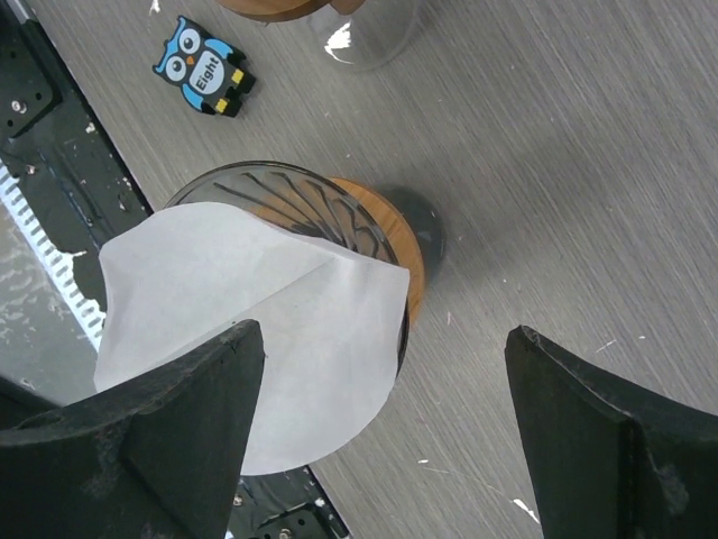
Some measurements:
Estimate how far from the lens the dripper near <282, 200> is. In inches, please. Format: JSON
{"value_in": 7.2}

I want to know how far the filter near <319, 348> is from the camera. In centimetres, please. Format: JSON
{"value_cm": 14.4}

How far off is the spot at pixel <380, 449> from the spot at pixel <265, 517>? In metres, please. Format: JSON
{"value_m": 0.136}

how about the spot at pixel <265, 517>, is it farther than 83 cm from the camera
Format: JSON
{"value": false}

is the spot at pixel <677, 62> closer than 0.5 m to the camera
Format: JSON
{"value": true}

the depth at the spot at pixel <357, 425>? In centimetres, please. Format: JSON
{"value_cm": 14.9}

